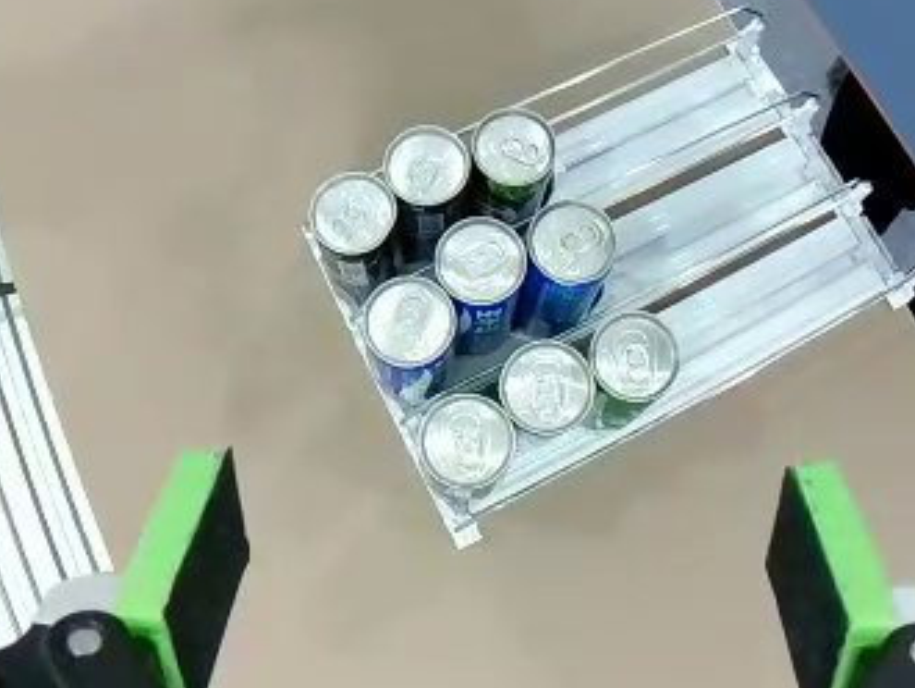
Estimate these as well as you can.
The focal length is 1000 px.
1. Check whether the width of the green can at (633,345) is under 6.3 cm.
yep
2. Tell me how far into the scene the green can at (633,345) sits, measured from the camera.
Depth: 54.1 cm.
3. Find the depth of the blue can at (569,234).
Depth: 56.4 cm.
